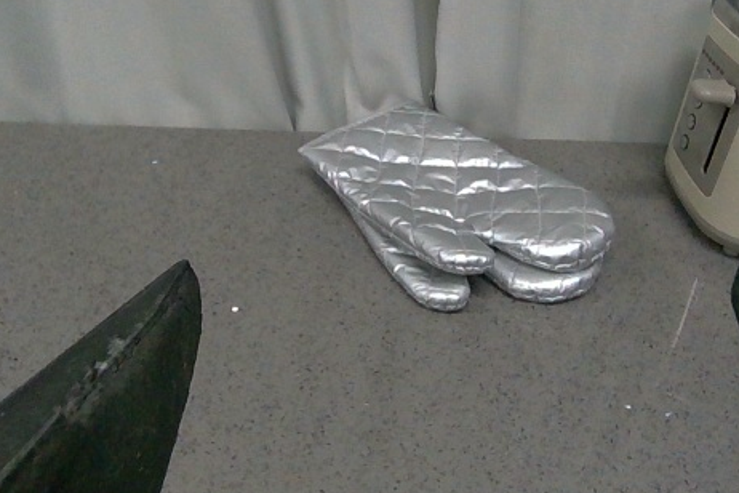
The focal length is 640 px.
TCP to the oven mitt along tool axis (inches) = 14
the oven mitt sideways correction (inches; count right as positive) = 2
